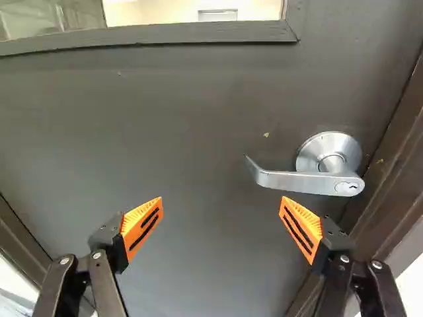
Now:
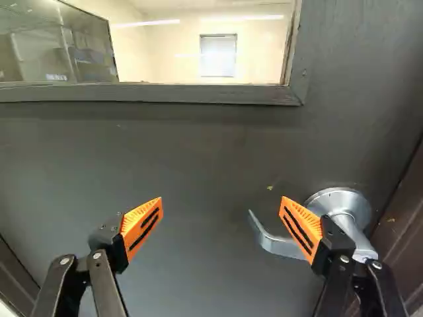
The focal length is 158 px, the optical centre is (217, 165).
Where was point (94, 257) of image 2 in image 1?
on the gripper
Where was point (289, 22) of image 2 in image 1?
out of view
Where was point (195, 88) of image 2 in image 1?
[192, 26]
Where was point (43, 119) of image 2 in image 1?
[41, 72]
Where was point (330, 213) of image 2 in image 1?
[321, 156]
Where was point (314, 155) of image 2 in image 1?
[309, 97]
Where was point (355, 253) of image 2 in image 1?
[343, 182]
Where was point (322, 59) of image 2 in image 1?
out of view
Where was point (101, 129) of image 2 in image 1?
[99, 80]
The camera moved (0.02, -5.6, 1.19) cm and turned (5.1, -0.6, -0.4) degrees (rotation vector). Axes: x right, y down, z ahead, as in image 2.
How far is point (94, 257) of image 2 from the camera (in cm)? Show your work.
Match in image 1: it moves with the camera, so can't triangulate
Estimated depth ≈ 10.0 cm
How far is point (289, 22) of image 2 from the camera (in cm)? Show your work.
Match in image 1: out of view, so can't triangulate
Estimated depth ≈ 15.6 cm
